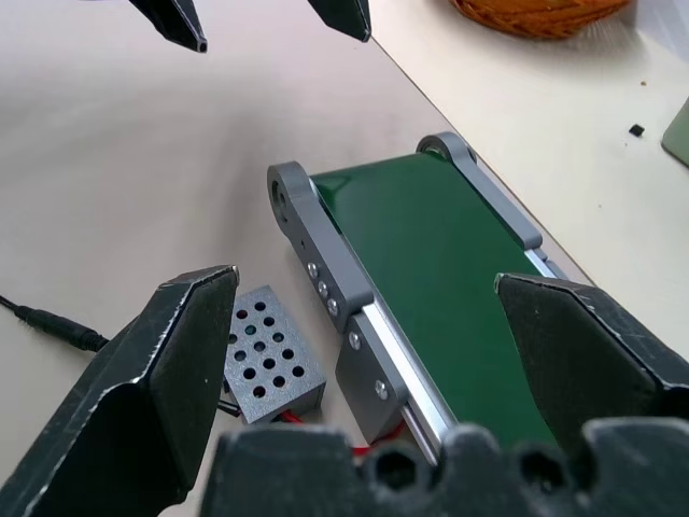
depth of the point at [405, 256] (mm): 190
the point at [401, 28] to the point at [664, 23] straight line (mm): 322
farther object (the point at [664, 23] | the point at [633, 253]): point at [664, 23]
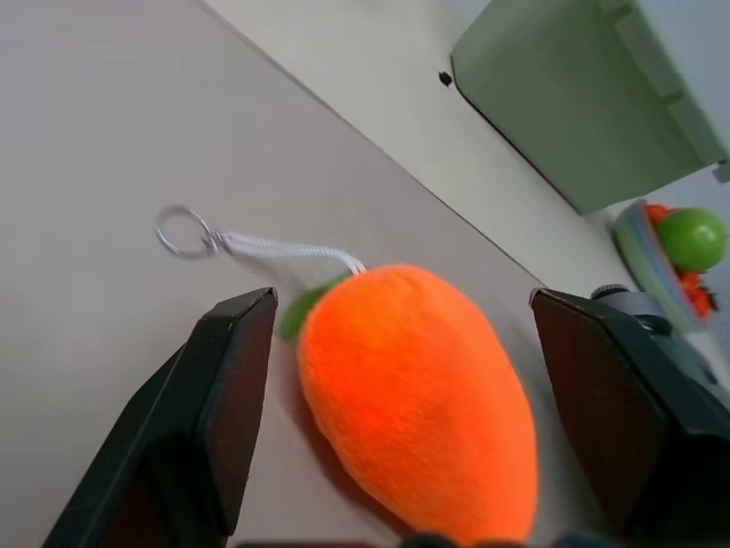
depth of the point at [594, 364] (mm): 76
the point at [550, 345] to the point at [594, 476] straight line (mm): 28
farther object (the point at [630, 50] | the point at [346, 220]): point at [630, 50]
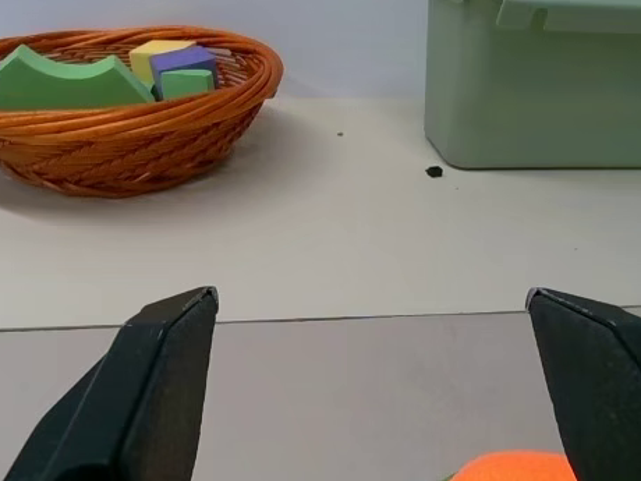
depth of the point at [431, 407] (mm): 227
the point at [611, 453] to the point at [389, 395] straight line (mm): 163
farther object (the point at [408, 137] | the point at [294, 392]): point at [408, 137]
